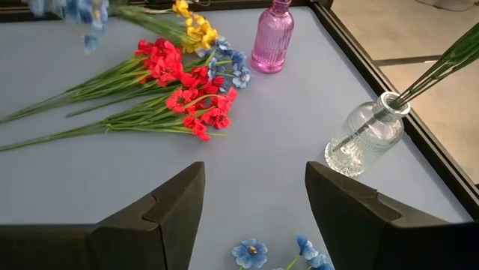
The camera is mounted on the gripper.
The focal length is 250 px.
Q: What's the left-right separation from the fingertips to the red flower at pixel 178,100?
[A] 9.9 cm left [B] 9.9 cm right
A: A
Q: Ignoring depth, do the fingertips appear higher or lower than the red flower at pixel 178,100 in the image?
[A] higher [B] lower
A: B
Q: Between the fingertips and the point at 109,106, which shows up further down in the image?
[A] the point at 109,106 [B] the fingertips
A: B
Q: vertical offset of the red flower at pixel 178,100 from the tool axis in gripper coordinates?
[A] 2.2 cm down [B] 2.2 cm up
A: A
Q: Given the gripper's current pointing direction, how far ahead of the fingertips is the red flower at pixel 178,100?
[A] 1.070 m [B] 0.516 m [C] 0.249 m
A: C
